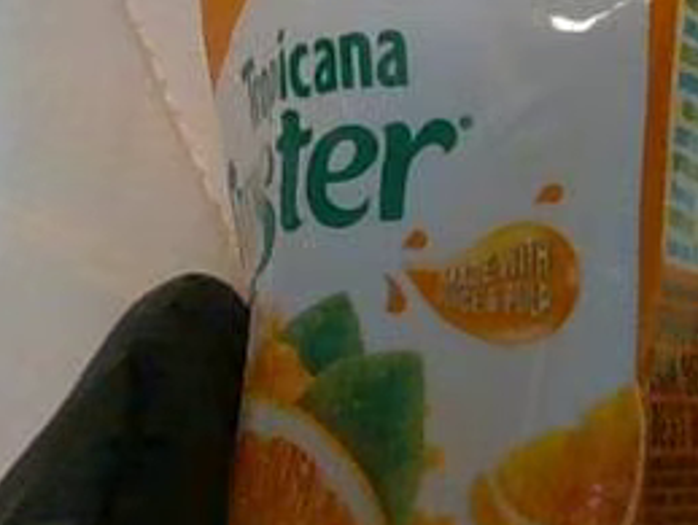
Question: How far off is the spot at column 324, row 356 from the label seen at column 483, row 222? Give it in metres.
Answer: 0.014 m

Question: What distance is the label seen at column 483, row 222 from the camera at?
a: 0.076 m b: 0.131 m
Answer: a: 0.076 m

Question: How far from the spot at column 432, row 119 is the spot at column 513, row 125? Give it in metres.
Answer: 0.006 m

